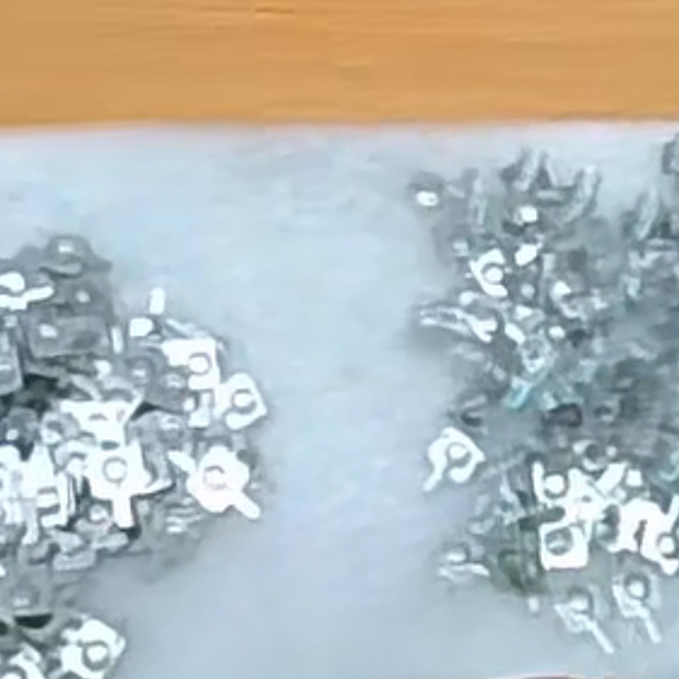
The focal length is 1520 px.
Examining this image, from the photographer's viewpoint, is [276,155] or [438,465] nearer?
[438,465]

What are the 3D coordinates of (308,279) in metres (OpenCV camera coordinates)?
(-0.007, -0.013, 0.325)

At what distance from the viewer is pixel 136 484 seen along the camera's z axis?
29.6cm

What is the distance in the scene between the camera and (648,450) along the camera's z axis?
31.0cm

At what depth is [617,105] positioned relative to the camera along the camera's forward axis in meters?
0.390

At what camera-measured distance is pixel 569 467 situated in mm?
304

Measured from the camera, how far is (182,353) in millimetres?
310

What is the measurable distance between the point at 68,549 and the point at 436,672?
0.073 m

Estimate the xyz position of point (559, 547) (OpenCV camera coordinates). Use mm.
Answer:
(43, 41, 300)

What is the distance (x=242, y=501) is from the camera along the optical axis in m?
0.300

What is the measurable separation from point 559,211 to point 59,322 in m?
0.111

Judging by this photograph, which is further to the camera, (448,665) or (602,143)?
(602,143)

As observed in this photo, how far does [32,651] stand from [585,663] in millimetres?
103

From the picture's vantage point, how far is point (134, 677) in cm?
28.3

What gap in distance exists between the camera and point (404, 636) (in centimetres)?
29.2

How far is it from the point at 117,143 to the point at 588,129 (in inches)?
4.25

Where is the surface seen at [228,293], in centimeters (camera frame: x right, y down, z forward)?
(-2.3, -1.0, 32.0)

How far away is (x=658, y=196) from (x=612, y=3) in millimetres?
81

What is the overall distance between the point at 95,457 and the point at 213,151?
8.1 cm

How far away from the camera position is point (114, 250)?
1.060ft
